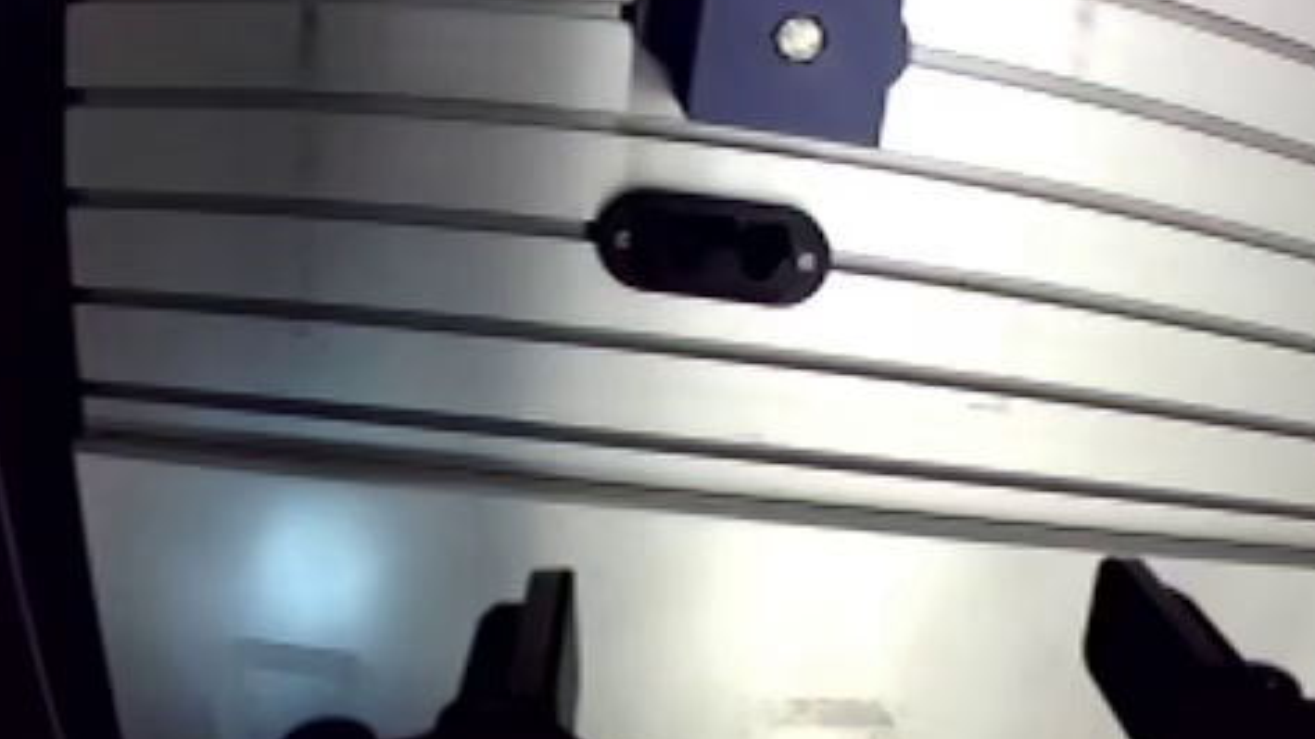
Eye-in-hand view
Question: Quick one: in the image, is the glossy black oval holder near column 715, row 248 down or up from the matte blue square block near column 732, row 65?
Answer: down

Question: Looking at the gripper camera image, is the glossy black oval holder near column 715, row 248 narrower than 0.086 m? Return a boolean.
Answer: True

